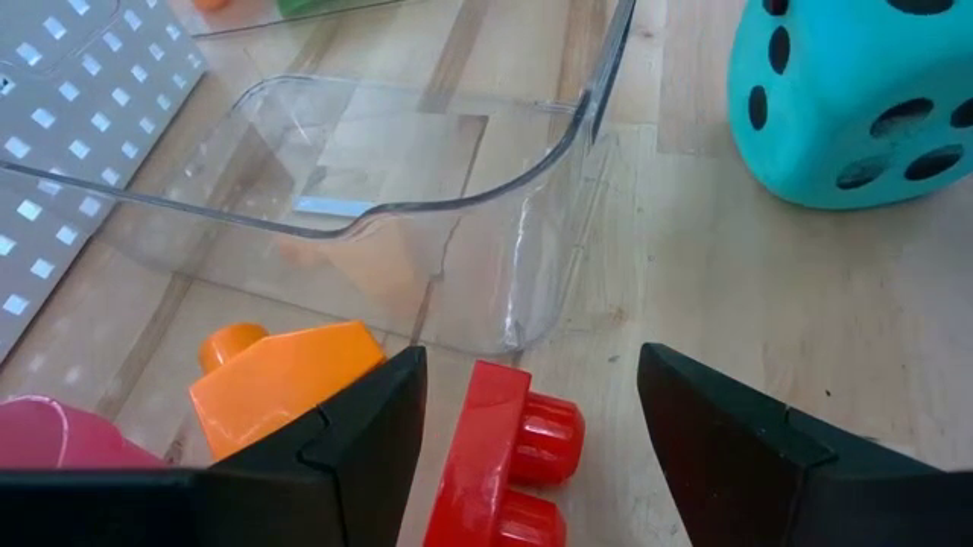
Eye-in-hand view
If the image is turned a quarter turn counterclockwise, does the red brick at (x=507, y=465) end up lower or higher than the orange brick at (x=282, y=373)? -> Higher
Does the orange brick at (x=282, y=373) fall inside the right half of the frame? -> No
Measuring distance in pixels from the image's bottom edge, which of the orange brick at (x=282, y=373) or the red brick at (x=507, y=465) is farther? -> The orange brick
